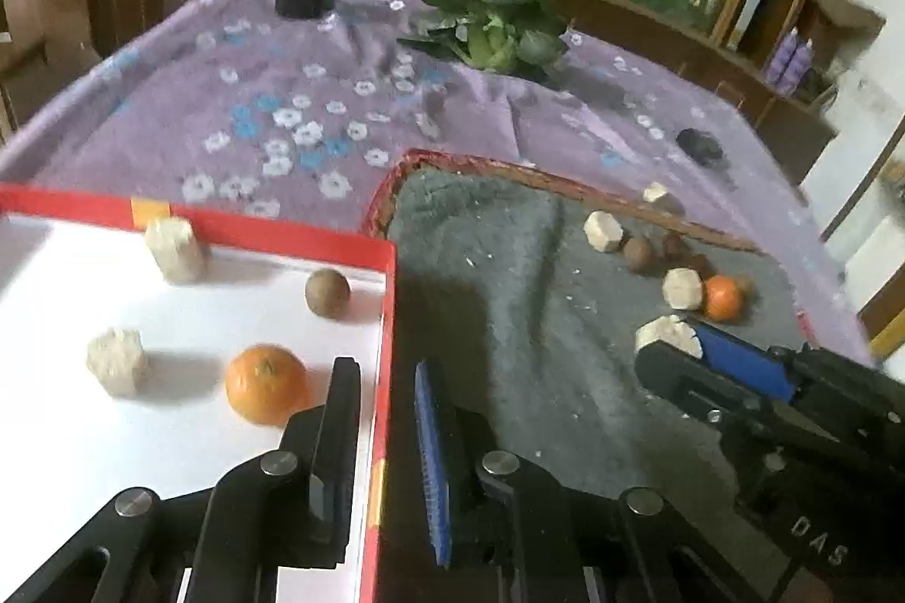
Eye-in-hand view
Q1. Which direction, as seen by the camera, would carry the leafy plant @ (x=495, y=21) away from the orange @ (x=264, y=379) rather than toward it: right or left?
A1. right

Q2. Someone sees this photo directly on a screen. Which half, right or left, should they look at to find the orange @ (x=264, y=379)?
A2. left

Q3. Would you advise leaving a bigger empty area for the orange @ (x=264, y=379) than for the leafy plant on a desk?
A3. no

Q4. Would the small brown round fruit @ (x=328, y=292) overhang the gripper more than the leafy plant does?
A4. no

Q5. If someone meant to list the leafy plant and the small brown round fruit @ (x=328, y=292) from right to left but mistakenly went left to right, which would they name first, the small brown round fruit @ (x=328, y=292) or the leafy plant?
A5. the small brown round fruit

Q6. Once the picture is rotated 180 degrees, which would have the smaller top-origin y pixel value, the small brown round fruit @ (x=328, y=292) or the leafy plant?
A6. the small brown round fruit

